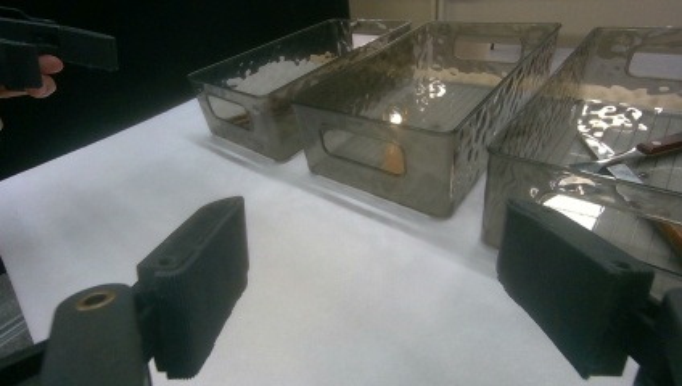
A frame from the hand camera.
Q: distance camera the point at (x=673, y=211)
Use inches.
A: 6.1 in
Q: In this image, which is closer: the point at (x=478, y=52) or the point at (x=491, y=365)?
A: The point at (x=491, y=365)
Q: Figure out whether the point at (x=320, y=31) or the point at (x=563, y=95) is nearer the camera.
A: The point at (x=563, y=95)
Q: what is distance of the point at (x=441, y=166) to the camera
Use inches.
A: 9.5 in
Q: What's the range from the camera to the point at (x=52, y=211)? Use inches.
A: 14.4 in
